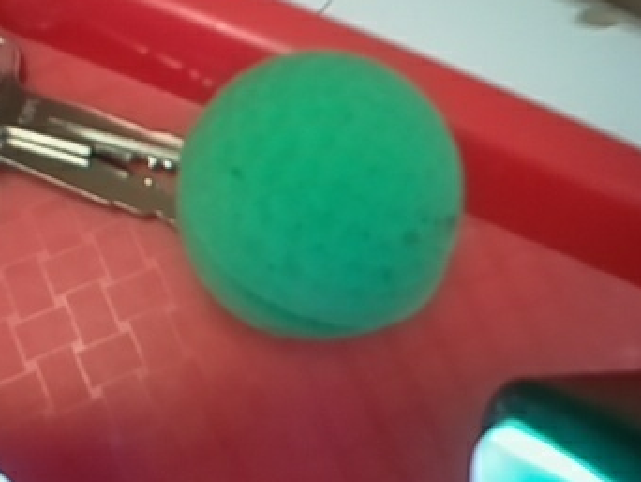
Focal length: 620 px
pixel x=510, y=96 depth value	4.2in
nearest pick (pixel x=229, y=62, pixel x=619, y=130)	Pixel x=229, y=62
range to pixel x=563, y=36	5.4in
pixel x=210, y=407 distance from lens	4.0in
pixel x=398, y=473 range from camera	4.1in
pixel x=415, y=203 z distance from camera	3.1in
distance between pixel x=563, y=36 and pixel x=619, y=130	0.9in
